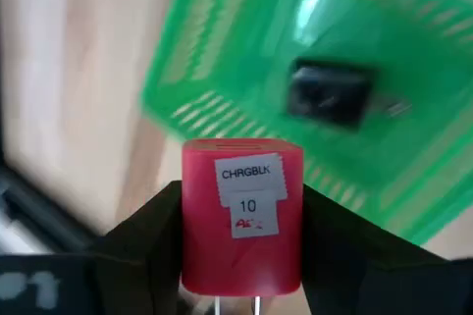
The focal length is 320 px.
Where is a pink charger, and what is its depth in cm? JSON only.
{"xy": [241, 172], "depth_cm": 7.7}
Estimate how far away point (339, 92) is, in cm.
18.6
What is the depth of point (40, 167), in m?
0.405
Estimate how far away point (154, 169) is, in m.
0.296
